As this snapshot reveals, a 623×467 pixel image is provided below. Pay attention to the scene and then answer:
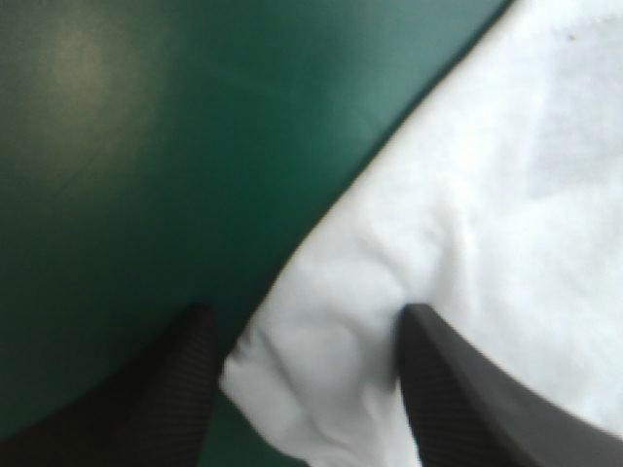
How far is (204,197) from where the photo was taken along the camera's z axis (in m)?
0.10

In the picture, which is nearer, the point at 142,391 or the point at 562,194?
the point at 142,391

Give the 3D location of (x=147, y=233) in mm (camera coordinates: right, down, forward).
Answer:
(-35, 5, 106)

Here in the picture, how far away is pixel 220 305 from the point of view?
11.4cm

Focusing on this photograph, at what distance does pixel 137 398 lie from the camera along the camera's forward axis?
76mm

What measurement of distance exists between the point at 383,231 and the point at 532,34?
0.161 feet

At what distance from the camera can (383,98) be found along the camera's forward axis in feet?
0.33

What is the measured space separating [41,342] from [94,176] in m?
0.04

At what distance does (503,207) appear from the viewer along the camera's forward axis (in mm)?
108

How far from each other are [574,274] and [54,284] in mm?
119

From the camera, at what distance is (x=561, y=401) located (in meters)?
0.12

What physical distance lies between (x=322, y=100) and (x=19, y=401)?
10.5 cm

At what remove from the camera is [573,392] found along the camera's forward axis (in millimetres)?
120

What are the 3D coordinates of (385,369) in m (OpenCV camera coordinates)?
(0.019, 0.038, 0.116)

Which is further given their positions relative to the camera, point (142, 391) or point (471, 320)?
point (471, 320)

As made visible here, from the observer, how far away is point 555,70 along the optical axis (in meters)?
0.10

